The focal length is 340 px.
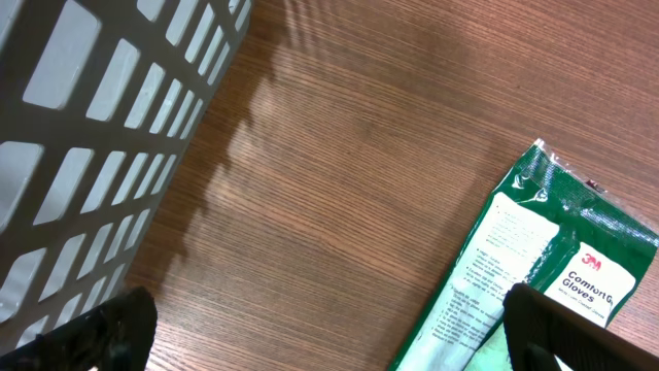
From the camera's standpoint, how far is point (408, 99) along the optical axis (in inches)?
9.95

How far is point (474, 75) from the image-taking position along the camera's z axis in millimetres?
254

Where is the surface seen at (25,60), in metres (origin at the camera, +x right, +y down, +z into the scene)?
(-0.076, -0.031, 0.082)

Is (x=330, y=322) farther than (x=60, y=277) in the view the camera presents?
Yes

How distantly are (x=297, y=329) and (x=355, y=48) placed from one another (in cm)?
21.6

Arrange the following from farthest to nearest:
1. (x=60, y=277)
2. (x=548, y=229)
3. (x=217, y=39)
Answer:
(x=548, y=229) → (x=217, y=39) → (x=60, y=277)

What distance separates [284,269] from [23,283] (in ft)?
0.50

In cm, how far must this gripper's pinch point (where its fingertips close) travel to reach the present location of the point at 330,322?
17.3

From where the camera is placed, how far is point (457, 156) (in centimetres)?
25.5

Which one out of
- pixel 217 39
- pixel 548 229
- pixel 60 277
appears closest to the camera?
pixel 60 277

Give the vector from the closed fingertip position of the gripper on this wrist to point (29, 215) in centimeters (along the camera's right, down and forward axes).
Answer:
(-9.9, -2.4, 1.4)

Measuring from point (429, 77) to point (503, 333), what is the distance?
199mm

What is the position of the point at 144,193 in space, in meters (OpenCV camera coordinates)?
(-0.115, 0.004, 0.205)

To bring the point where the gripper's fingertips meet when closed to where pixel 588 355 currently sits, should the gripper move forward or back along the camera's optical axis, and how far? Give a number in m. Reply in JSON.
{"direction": "back", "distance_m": 0.033}

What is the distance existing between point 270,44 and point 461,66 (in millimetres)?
146

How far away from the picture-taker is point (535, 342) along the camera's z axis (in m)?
0.08

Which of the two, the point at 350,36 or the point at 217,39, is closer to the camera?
the point at 217,39

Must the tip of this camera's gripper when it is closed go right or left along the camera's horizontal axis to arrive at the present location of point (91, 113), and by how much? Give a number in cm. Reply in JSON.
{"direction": "left", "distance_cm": 8.3}

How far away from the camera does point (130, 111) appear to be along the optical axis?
0.14m

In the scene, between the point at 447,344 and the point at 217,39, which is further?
the point at 447,344

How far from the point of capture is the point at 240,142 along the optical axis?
0.25 meters

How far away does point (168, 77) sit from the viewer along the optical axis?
0.16m

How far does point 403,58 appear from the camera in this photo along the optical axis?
0.827 ft

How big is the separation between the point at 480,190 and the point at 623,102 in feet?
0.44

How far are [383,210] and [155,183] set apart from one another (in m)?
0.16

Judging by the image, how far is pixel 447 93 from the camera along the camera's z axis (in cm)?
25.4

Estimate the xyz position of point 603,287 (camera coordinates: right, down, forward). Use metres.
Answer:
(0.204, 0.075, 0.247)
